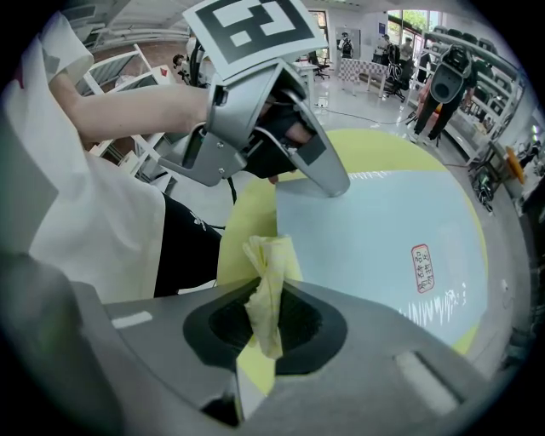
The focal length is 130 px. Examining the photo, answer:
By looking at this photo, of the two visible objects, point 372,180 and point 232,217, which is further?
point 232,217

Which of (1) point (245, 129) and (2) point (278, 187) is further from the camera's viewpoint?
(2) point (278, 187)

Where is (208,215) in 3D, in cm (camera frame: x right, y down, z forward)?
(-64.0, 1.0, 127.7)

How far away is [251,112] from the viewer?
0.069 meters

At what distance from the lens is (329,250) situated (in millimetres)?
117

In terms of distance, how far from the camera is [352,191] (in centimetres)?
13.2

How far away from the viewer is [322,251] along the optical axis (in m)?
0.118

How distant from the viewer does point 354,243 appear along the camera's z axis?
11.3cm

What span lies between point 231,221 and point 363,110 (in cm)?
267.5

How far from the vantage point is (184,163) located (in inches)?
3.90

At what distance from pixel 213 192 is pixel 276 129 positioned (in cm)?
147.5

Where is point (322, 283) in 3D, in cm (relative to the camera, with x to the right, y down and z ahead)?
(5.5, 7.1, 11.8)

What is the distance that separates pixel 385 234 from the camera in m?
0.106

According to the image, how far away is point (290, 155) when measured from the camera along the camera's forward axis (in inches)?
3.62

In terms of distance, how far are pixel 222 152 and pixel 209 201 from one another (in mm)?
1415

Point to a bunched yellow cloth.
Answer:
(268, 280)

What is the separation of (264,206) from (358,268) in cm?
16.0

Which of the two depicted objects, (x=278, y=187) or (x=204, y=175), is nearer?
(x=204, y=175)
